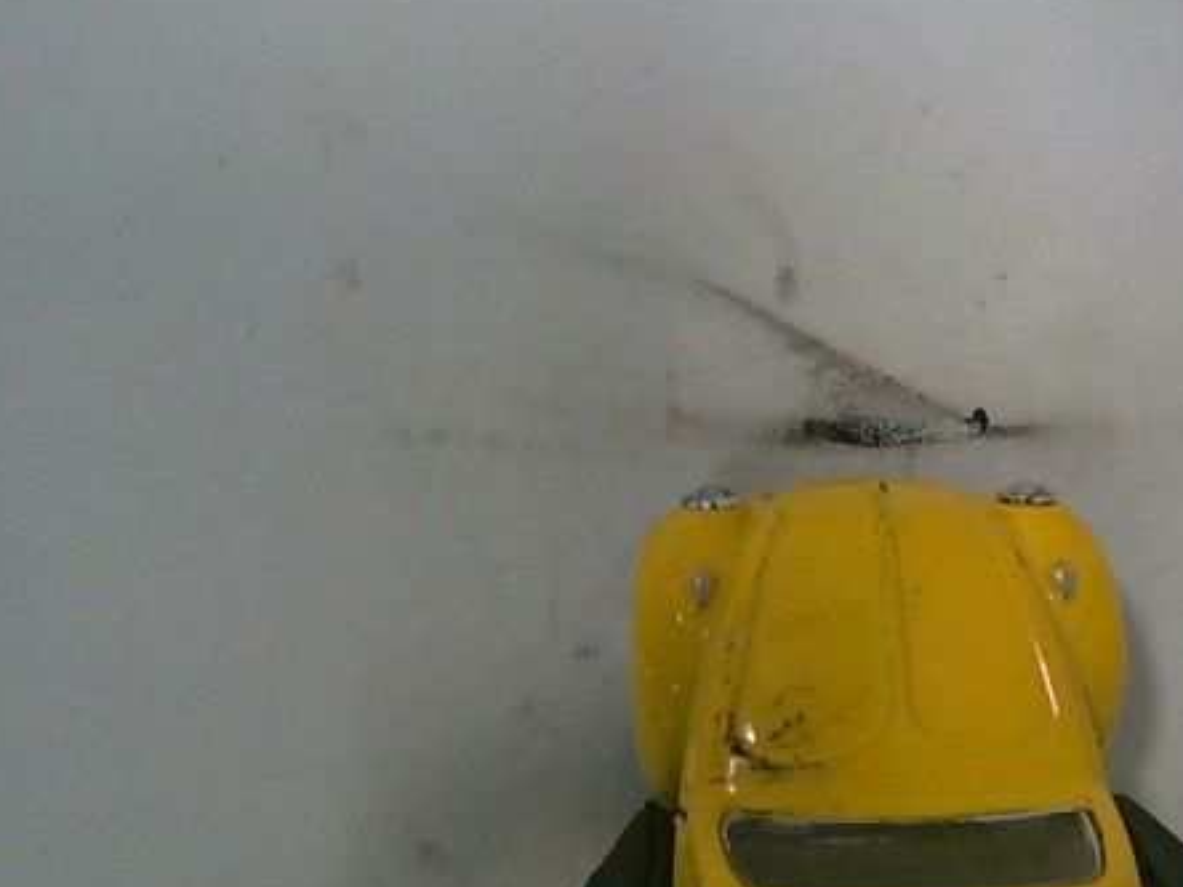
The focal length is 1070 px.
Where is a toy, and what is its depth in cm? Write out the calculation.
Pixel: (891, 848)
Endpoints: (674, 868), (1126, 839)
Span in the image = √((1126 − 674)² + (868 − 839)²) = 453 px
Actual span ≈ 3.6 cm
Distance from the camera = focal length × actual span / span in the image = 1070 × 3.6 / 453 = 8.5 cm
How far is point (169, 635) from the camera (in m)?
0.112
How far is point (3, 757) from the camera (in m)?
0.108
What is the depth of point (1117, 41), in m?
0.143
